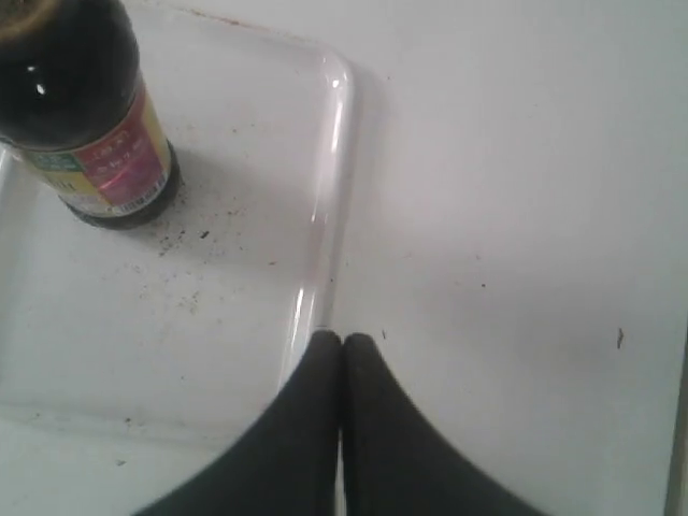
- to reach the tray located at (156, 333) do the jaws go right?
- No.
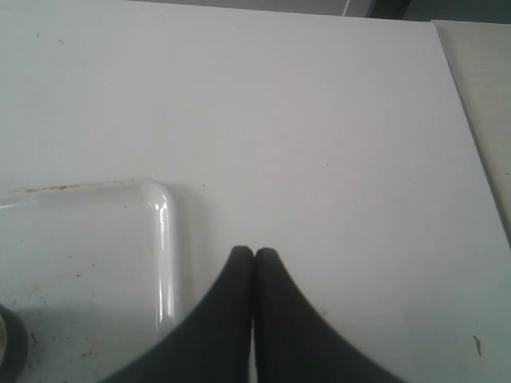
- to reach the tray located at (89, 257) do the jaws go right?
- No.
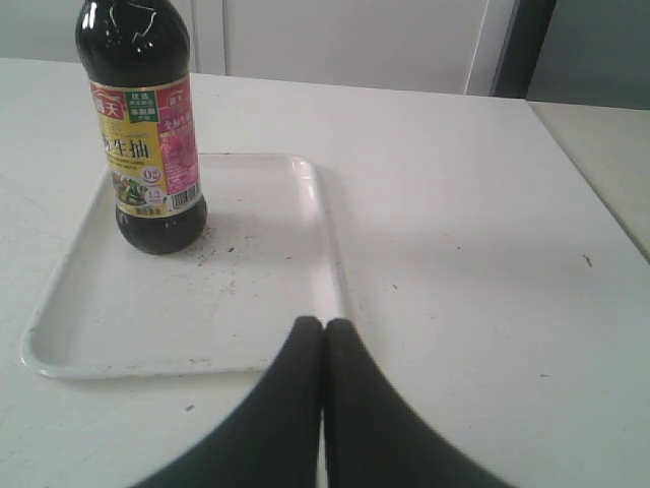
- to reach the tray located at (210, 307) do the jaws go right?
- No.
